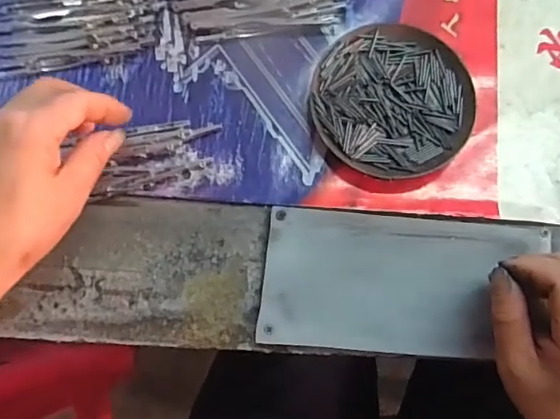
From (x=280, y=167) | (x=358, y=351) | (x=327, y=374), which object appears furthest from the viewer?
(x=327, y=374)

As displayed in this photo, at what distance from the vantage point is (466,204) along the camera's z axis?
1.239 feet

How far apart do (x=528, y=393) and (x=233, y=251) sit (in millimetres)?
209

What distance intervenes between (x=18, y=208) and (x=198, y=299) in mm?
133

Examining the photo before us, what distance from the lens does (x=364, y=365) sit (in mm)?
522

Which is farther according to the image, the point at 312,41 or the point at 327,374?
the point at 327,374

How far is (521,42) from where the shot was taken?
0.408 m

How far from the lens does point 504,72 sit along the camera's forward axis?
15.81 inches

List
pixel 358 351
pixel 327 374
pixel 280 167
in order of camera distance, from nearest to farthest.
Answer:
1. pixel 358 351
2. pixel 280 167
3. pixel 327 374

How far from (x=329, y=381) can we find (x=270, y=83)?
0.878ft

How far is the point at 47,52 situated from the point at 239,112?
0.147 meters

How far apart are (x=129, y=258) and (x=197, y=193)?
0.215ft

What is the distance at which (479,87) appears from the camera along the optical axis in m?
0.399

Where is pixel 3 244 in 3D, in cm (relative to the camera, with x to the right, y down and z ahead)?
(-14.0, 1.8, 28.5)

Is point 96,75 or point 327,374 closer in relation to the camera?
point 96,75

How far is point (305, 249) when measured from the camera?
0.369 meters

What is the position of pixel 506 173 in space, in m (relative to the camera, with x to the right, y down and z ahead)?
(0.166, -0.026, 0.382)

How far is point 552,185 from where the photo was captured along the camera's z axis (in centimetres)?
38.0

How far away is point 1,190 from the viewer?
0.941 ft

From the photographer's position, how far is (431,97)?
1.289ft

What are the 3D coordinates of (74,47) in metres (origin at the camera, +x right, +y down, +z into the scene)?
(-0.150, -0.119, 0.411)

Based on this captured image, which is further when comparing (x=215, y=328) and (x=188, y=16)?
(x=188, y=16)

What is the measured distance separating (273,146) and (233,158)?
0.030m
